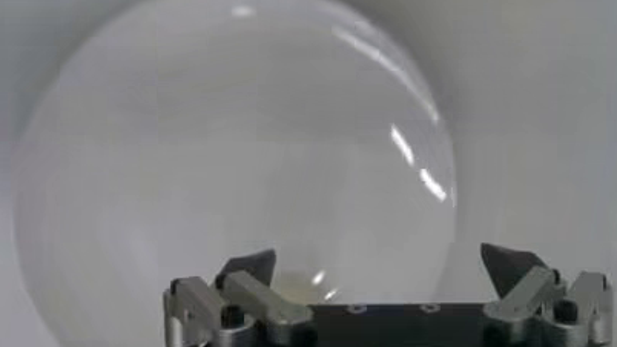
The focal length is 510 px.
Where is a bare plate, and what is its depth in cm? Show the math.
Location: (172, 158)
Endpoints: (23, 272), (428, 84)
Size in the image = √((428 − 23)² + (272 − 84)²) = 447 px
Actual size ≈ 31.0 cm
Distance = focal length × actual size ÷ size in the image = 510 × 31.0 ÷ 447 = 35.4 cm
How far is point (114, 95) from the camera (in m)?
0.342
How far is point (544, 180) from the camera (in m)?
0.459
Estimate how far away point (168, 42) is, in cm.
34.7
